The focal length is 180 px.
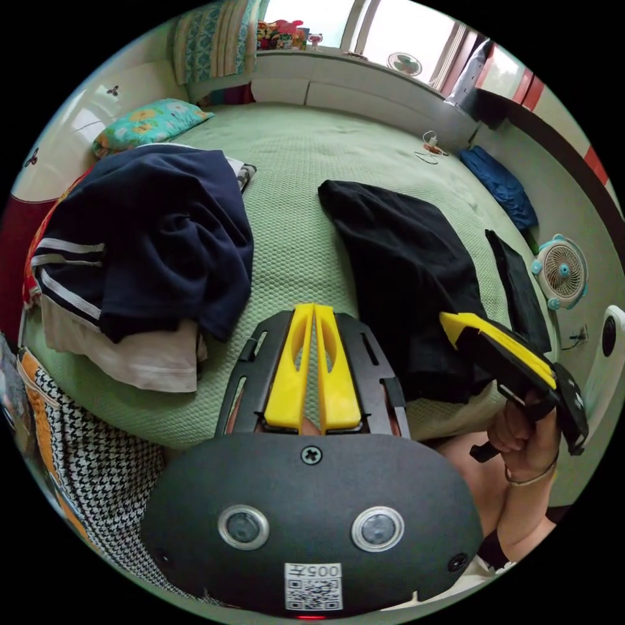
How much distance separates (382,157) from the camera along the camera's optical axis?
0.422 metres

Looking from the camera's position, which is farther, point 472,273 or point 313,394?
point 472,273

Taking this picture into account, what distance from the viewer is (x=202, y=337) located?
0.194 metres

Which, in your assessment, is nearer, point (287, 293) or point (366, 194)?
point (287, 293)

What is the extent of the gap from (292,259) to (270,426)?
0.215 m

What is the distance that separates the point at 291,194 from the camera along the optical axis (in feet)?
0.916

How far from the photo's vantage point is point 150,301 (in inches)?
5.19

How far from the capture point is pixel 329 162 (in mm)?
342

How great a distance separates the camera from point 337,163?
1.134 ft

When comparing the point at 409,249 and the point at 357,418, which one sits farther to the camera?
the point at 409,249

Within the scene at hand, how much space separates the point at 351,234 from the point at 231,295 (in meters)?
0.181

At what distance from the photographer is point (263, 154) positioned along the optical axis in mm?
319

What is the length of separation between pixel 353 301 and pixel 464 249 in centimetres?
27.9

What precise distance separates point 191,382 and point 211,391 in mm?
27

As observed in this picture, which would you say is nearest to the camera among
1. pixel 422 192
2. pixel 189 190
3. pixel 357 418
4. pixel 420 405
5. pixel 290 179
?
pixel 357 418

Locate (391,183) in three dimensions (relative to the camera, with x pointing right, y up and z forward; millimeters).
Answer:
(187, 319, 347)

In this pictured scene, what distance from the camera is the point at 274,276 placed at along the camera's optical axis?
0.760ft

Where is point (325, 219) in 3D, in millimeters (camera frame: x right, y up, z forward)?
(19, 159, 274)

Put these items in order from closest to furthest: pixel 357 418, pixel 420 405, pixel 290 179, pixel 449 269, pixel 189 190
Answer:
pixel 357 418, pixel 189 190, pixel 420 405, pixel 449 269, pixel 290 179

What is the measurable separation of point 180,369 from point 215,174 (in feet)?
0.863

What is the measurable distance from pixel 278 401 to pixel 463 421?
0.317 meters

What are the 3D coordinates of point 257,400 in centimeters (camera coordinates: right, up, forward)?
(-2.3, -3.4, 6.8)

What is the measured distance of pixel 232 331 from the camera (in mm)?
205
